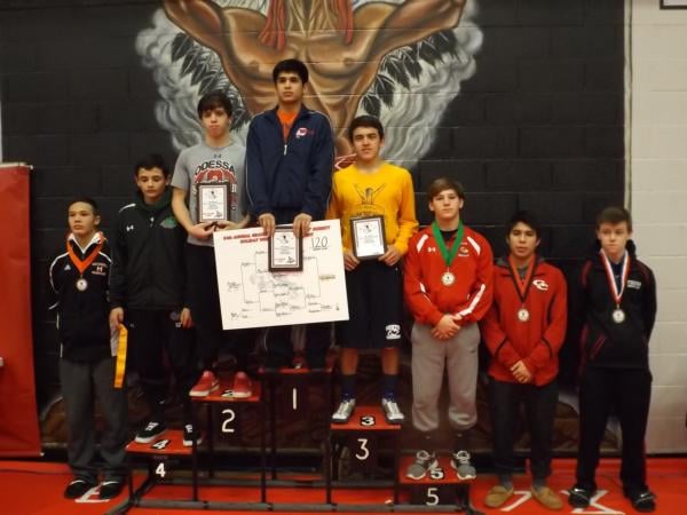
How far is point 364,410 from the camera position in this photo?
3059mm

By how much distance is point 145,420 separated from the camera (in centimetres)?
338

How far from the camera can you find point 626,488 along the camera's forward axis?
2984 millimetres

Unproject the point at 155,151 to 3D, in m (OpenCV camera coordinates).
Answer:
(-1.14, -0.64, 3.38)

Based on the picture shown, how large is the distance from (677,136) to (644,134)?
0.19 m

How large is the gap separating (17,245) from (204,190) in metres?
1.38

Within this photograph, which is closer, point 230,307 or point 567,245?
point 230,307

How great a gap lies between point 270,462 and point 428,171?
6.53 ft

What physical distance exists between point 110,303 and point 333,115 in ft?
5.48

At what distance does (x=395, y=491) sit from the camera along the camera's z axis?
2840 millimetres

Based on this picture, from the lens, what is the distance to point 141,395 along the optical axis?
3.45m

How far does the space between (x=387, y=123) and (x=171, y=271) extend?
1.51 m

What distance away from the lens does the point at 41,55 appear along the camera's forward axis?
134 inches

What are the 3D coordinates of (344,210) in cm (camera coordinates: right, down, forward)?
(0, -25, 292)

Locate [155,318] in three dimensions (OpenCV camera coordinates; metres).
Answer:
(-1.02, 0.33, 3.02)

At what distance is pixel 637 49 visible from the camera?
10.8ft

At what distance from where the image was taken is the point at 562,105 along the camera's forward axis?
10.9 ft

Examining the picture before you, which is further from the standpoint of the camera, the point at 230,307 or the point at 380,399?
the point at 380,399

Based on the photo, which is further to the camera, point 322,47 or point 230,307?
point 322,47

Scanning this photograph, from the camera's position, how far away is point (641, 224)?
333 centimetres

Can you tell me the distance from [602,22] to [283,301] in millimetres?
2479
